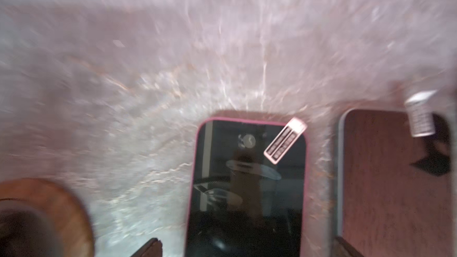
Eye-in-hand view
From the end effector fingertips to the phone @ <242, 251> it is 1.4 centimetres.
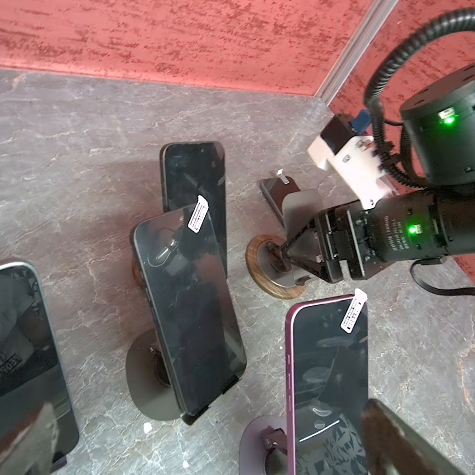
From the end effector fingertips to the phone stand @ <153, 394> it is 21.4 centimetres.
